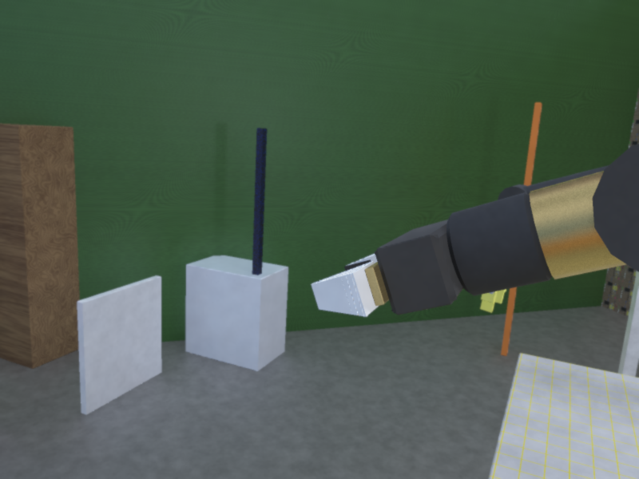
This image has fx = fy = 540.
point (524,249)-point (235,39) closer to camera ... point (524,249)
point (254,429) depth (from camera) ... 2.28 m
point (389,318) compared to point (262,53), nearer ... point (262,53)
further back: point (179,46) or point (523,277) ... point (179,46)
